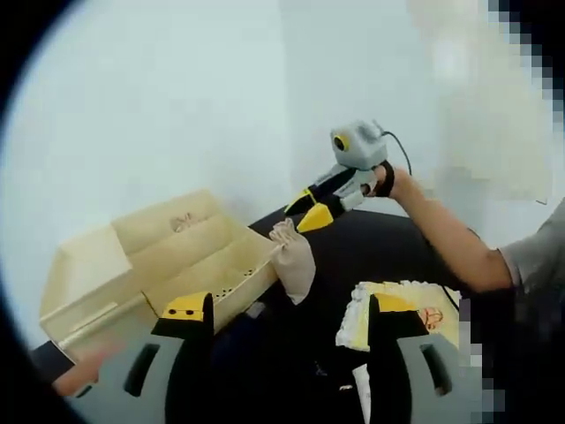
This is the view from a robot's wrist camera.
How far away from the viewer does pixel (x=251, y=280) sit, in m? ~0.248 meters
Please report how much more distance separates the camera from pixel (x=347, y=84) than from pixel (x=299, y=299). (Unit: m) ~0.215 meters
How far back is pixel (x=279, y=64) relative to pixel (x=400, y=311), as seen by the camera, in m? ~0.448 meters
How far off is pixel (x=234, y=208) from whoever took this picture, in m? ~0.495 meters
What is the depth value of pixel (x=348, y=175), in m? ~0.277 meters
